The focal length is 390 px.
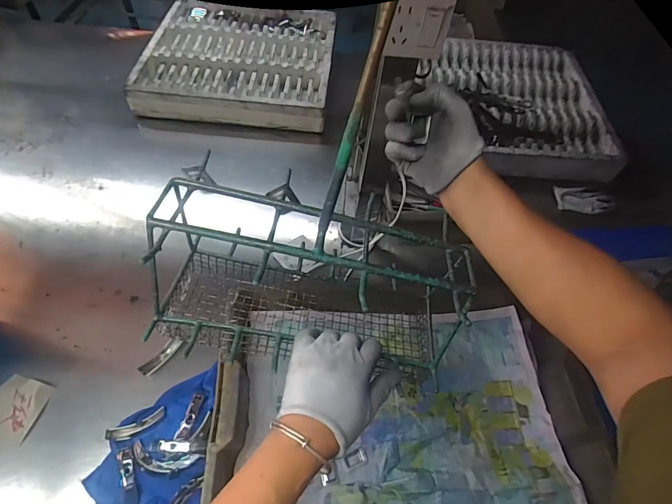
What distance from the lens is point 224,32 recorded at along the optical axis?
3.854 ft

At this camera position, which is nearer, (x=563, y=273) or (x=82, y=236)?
(x=563, y=273)

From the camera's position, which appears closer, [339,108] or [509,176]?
[509,176]

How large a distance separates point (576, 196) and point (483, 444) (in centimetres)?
67.5

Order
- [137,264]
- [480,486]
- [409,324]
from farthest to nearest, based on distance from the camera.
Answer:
[137,264] → [480,486] → [409,324]

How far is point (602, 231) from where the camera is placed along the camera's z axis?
1.026m

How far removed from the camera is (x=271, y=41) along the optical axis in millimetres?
1194

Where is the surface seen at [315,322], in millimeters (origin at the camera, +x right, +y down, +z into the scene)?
(-26, 90, 490)

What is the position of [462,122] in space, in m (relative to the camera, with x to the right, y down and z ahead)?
(0.115, -0.118, 0.352)

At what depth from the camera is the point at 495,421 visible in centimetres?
67.4

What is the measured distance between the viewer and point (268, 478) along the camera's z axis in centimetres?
30.5

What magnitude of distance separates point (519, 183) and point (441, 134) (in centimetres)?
78.4

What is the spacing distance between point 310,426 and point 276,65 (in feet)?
3.413

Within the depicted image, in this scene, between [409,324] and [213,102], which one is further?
[213,102]

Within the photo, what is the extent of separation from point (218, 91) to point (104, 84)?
370 millimetres

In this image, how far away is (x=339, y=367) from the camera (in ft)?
1.219

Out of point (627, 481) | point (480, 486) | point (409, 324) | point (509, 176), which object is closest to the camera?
point (627, 481)

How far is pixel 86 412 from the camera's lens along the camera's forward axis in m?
0.676

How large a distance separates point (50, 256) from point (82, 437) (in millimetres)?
396

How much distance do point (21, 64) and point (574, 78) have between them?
1625mm

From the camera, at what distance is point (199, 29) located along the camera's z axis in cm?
118.6

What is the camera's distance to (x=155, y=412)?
2.157ft

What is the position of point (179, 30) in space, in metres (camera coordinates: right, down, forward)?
(-0.482, -0.680, 1.187)
